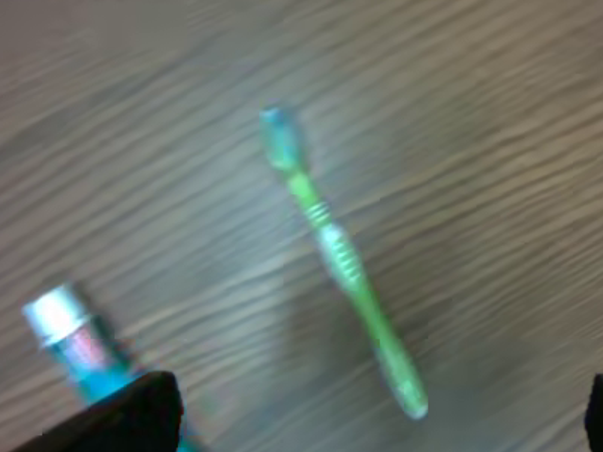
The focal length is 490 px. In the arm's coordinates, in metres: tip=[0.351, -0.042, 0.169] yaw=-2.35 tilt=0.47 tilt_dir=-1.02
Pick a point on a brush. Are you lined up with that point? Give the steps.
Brush: pixel (344, 264)
Where the gripper would land: (338, 292)
Gap right in the picture ≈ 0.002 m
Gap up in the picture ≈ 0.016 m
Picture right, in the arm's axes = (cos(yaw), sin(yaw)) = (cos(-2.35), sin(-2.35)) = (-0.703, -0.711)
Picture up, in the arm's axes = (-sin(yaw), cos(yaw)) = (0.711, -0.703)
Move = gap right · picture right + gap up · picture up = 0.002 · (-0.703, -0.711) + 0.016 · (0.711, -0.703) = (0.010, -0.013) m
Goal = tip + move = (0.351, -0.042) + (0.010, -0.013) = (0.361, -0.055) m
Distance to move = √(0.010² + (-0.013)²) = 0.016 m
Lined up (within 0.02 m)? 0.016 < 0.02, so yes
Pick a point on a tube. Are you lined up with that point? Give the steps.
Tube: pixel (88, 353)
Where the gripper would land: (338, 292)
Gap right in the picture ≈ -0.123 m
Gap up in the picture ≈ -0.028 m
Picture right, in the arm's axes = (cos(yaw), sin(yaw)) = (cos(-2.35), sin(-2.35)) = (-0.703, -0.711)
Picture up, in the arm's axes = (-sin(yaw), cos(yaw)) = (0.711, -0.703)
Move = gap right · picture right + gap up · picture up = -0.123 · (-0.703, -0.711) + (-0.028) · (0.711, -0.703) = (0.067, 0.107) m
Goal = tip + move = (0.351, -0.042) + (0.067, 0.107) = (0.418, 0.065) m
Distance to move = √(0.067² + 0.107²) = 0.126 m
Lined up (within 0.02 m)? 0.126 ≥ 0.02, so no
